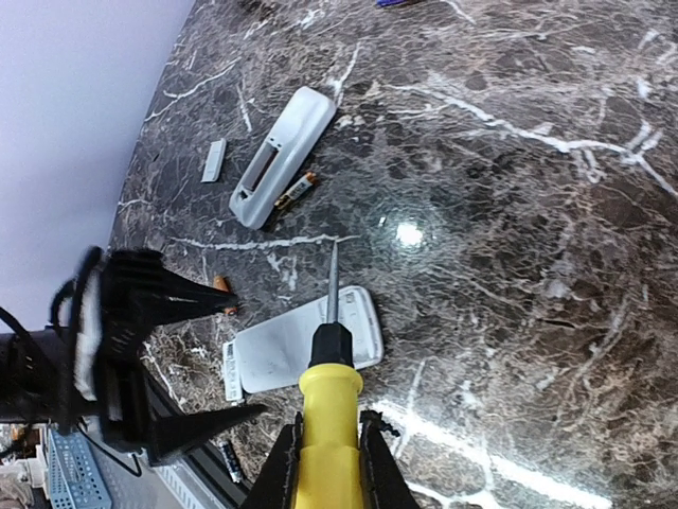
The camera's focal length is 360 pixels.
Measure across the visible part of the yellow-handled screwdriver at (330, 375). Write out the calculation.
Actual size ≈ 1.7 cm
Edge pixels: (302, 375), (360, 375)
Size in the image = 360 - 302 = 58 px
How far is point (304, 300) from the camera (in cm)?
27.8
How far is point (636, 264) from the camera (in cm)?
14.4
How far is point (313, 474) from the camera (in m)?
0.068
